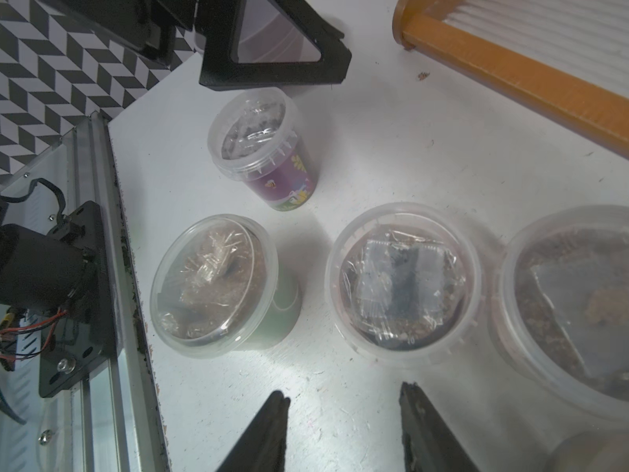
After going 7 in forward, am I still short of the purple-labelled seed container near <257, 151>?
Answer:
no
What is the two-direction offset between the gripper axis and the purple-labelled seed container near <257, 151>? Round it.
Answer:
left: 5 cm, then up: 6 cm
